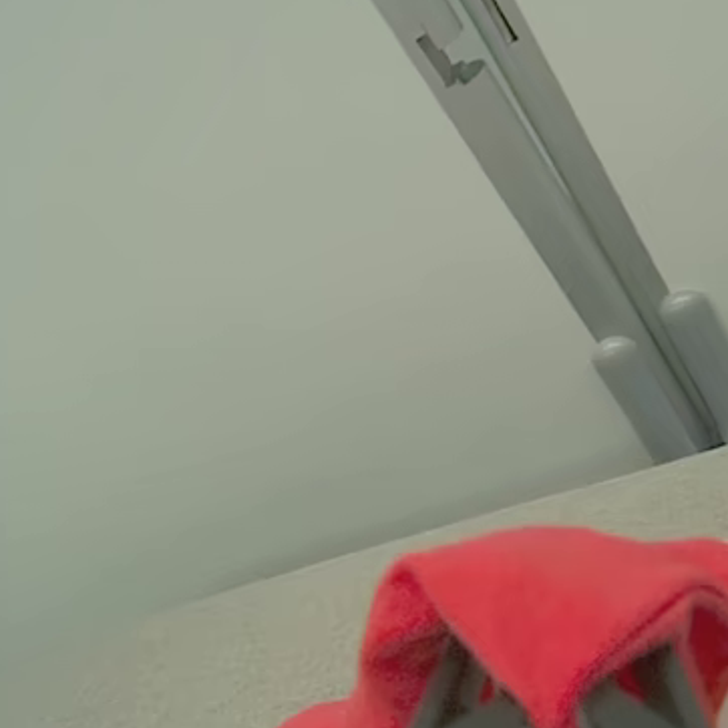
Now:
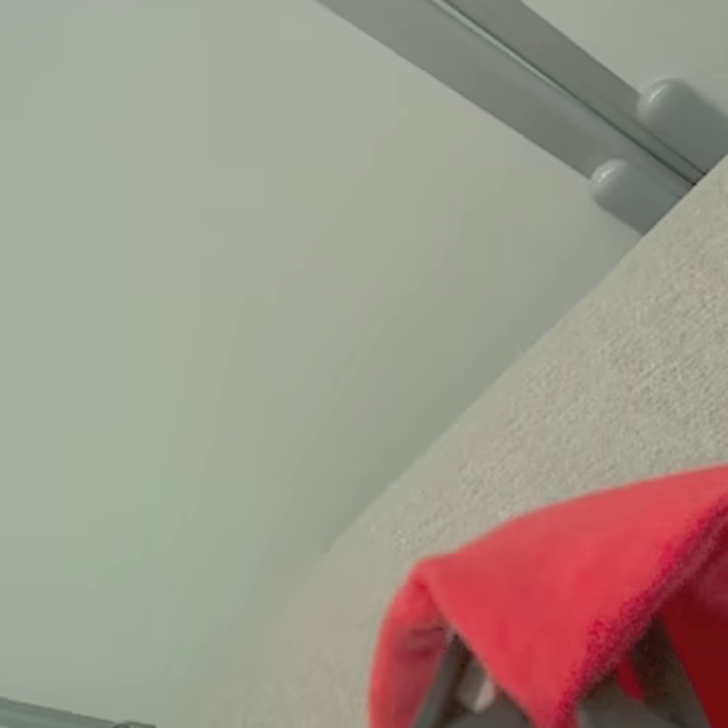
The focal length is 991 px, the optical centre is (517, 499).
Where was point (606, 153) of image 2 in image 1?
[619, 327]
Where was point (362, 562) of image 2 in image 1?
[293, 642]
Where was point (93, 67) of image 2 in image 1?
[197, 52]
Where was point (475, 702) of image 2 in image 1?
on the gripper
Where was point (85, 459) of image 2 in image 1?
out of view
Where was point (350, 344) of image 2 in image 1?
[308, 382]
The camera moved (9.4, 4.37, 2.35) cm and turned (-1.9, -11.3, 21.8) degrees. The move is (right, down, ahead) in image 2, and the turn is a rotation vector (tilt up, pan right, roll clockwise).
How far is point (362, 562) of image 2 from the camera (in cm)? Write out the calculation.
In image 1: (293, 642)
Lens distortion: small
With the camera's turn undone = (293, 642) rotated by (1.9, 11.3, -21.8) degrees = (549, 642)
Parallax in x = 549 - 362 = 187 px
Pixels from centre = 549 - 517 = 32 px
Depth = (focal length * move right - pixels from centre * move ahead) / parallax = (991 * 9.4 - 32 * 2.35) / 187 = (9315.4 - 75.2) / 187 = 9240.2 / 187 = 49.4 cm
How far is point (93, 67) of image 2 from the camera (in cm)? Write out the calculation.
In image 1: (197, 52)
Lens distortion: small
With the camera's turn undone = (197, 52) rotated by (1.9, 11.3, -21.8) degrees = (255, 149)
Parallax in x = 255 - 93 = 162 px
Pixels from centre = 255 - 517 = -262 px
Depth = (focal length * move right - pixels from centre * move ahead) / parallax = (991 * 9.4 - (-262) * 2.35) / 162 = (9315.4 - (-615.7)) / 162 = 9931.1 / 162 = 61.3 cm
